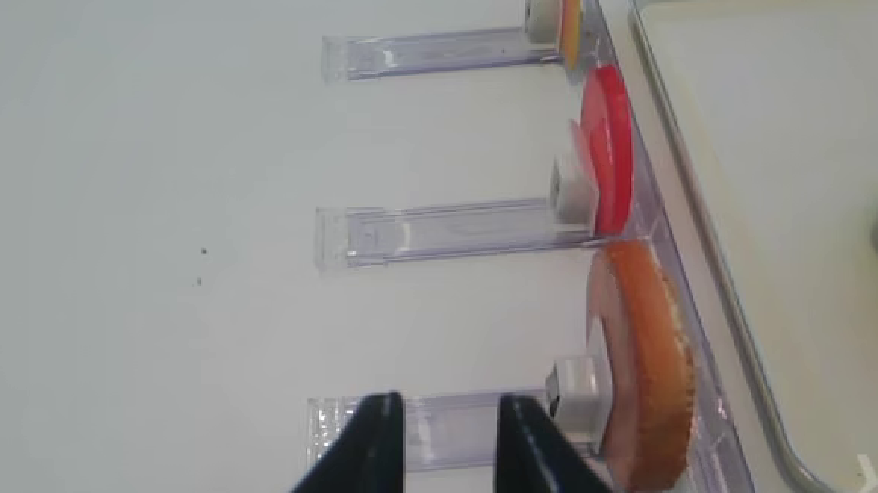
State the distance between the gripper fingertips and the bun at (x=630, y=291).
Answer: About 6.2 in
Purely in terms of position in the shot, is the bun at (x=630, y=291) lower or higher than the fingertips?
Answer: Higher
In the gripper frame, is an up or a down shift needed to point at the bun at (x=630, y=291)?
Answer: Down
